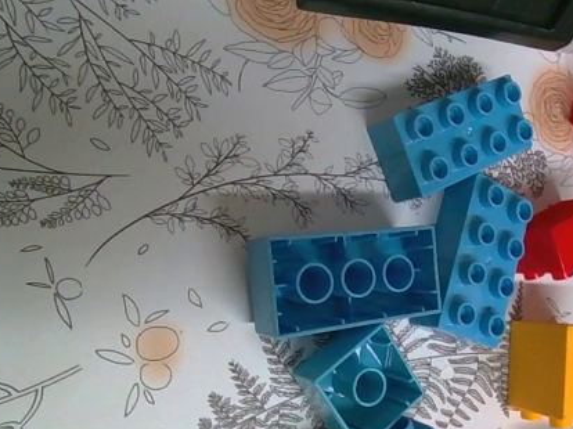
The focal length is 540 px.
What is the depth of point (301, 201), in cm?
19.4
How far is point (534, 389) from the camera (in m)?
0.228
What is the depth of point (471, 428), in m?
0.231
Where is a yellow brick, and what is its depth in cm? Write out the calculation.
Pixel: (559, 361)
Edge pixels: (558, 427), (564, 324)
Span in pixels = √((564 - 558)² + (427 - 324)²) = 103 px
Real span ≈ 4.2 cm
Distance = focal length × real span / span in pixels = 540 × 4.2 / 103 = 22.0 cm
